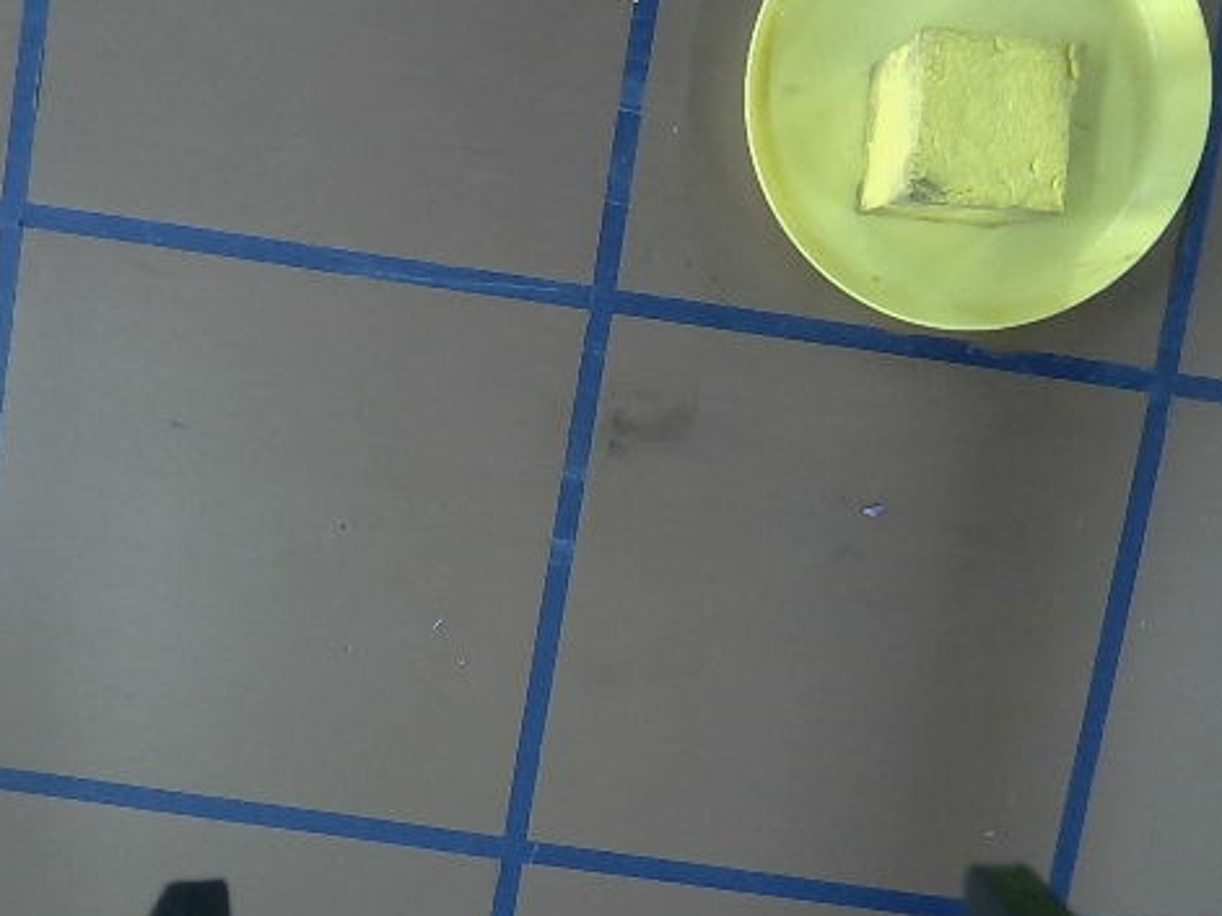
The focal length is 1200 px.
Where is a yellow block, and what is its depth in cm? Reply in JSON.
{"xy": [971, 125], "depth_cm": 42.4}
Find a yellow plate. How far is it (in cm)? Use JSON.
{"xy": [831, 120], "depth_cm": 48.4}
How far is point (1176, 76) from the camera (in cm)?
47.6
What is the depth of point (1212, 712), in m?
0.51
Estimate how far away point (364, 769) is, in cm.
51.2
